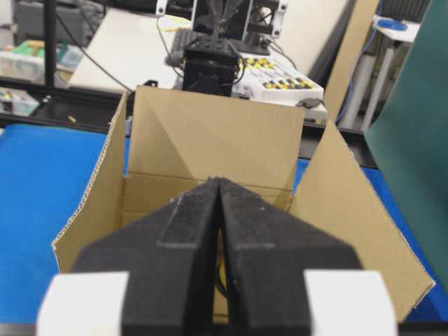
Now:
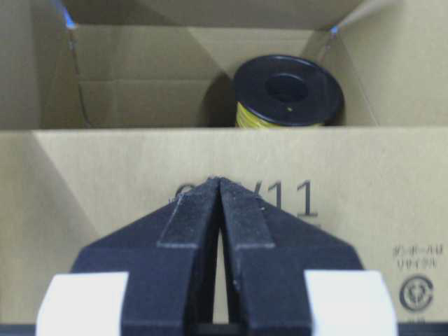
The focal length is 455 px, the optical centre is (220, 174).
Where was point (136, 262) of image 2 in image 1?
on the gripper
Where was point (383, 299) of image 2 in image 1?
on the gripper
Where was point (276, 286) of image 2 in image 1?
on the gripper
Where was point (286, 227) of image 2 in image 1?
on the gripper
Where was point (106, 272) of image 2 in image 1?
on the gripper
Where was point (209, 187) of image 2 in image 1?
on the gripper
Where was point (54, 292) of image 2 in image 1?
on the gripper
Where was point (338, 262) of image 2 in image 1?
on the gripper
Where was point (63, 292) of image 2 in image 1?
on the gripper
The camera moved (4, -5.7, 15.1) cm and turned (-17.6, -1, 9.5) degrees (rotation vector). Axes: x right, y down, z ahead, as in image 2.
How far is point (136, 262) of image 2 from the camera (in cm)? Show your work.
Match in image 1: it moves with the camera, so can't triangulate
Depth by eye ≈ 8.9 cm
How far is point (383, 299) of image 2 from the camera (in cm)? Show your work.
Match in image 1: it moves with the camera, so can't triangulate
Depth by eye ≈ 7.8 cm
